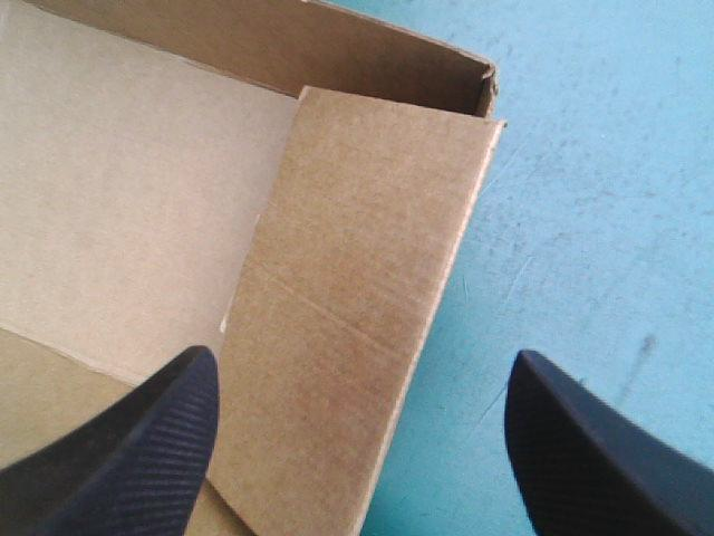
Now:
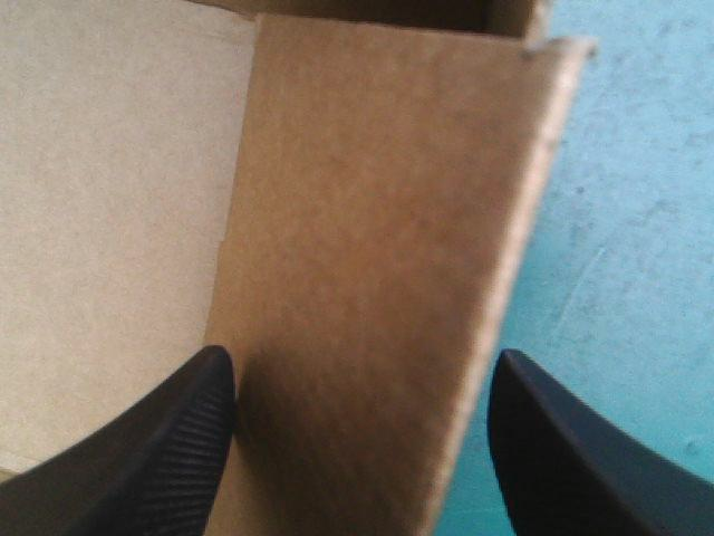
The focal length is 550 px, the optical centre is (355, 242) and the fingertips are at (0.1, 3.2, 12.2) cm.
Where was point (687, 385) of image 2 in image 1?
[578, 342]
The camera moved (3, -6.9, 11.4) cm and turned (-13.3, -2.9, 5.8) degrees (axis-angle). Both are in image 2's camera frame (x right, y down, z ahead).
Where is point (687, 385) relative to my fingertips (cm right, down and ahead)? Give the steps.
In image 1: (578, 342)
Lens distortion: small
Corrected for the turn = (578, 342) rotated by (13.3, 2.9, -5.8) degrees = (611, 190)
Parallax in y = 190 − 385 = -195 px
Pixels from centre = 190 − 242 = -52 px
Depth = (focal length × move down − pixels from centre × move ahead) ÷ parallax = (550 × (-6.9) − (-52) × 11.4) ÷ (-195) = (-3795 − (-592.8)) ÷ (-195) = -3202.2 ÷ (-195) = 16.4 cm
Right of the camera ≈ 9.7 cm
Down from the camera ≈ 4.3 cm
Offset = (right, down, depth) − fingertips = (9.7, 4.3, 16.4) − (0.1, 3.2, 12.2) = (9.6, 1.1, 4.2) cm
Is that point where the fingertips would close? no
